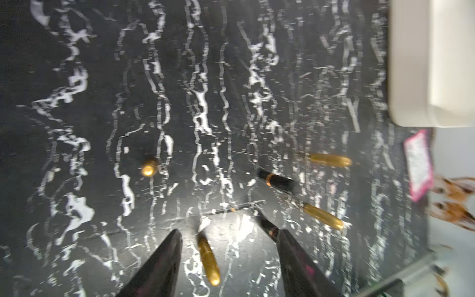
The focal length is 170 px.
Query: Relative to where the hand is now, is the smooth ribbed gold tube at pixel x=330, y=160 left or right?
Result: Pretty sure it's right.
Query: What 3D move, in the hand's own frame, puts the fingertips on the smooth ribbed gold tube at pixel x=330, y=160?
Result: The gripper should go 0.173 m right, 0.066 m down and 0.186 m forward.
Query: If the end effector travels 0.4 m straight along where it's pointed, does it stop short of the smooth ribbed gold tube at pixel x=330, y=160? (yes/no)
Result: no
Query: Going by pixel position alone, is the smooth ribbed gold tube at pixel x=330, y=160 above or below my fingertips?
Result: The smooth ribbed gold tube at pixel x=330, y=160 appears above the fingertips in the photo.
